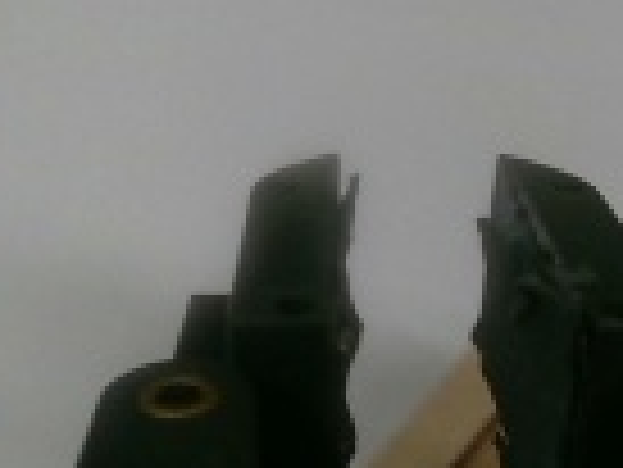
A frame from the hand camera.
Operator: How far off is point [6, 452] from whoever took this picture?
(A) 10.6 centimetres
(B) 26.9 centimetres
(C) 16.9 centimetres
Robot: (C) 16.9 centimetres
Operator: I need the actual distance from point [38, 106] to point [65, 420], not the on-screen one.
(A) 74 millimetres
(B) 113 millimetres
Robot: (A) 74 millimetres
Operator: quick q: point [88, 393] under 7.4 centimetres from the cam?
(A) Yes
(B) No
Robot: (B) No
